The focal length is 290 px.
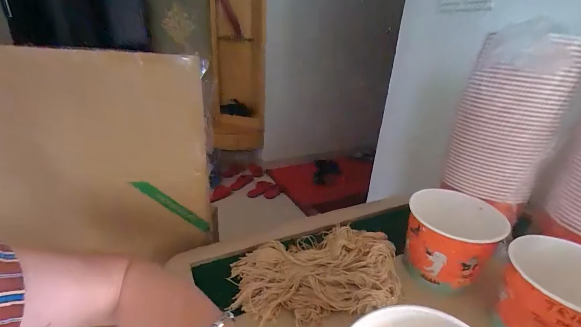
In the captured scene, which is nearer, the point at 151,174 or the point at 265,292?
the point at 265,292

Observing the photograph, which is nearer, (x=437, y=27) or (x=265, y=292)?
(x=265, y=292)

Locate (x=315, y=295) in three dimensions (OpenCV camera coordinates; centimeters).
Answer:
(4.0, 21.4, 46.7)

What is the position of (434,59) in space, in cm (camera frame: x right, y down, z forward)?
(50.4, -36.4, 100.9)

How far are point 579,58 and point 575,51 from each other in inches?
0.66

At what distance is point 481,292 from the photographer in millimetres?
482

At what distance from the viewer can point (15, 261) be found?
24.1cm

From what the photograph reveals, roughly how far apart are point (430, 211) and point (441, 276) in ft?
0.363

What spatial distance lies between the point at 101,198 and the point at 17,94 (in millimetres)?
236

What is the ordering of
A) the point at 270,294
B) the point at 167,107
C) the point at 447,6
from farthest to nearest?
1. the point at 447,6
2. the point at 167,107
3. the point at 270,294

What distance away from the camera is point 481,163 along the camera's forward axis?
0.572 m

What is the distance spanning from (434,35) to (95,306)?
1074mm

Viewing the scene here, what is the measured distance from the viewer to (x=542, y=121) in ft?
1.602

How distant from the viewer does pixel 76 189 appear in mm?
593

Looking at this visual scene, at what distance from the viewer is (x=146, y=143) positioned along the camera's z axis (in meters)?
0.571

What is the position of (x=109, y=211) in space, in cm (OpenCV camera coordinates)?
(-39.3, 10.5, 62.7)

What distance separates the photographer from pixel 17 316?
23.1 cm

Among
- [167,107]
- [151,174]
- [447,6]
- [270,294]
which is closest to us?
[270,294]

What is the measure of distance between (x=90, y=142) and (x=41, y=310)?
372mm

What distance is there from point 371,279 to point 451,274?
0.135 meters

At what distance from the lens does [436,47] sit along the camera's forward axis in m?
0.970

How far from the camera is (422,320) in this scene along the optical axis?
36.0cm
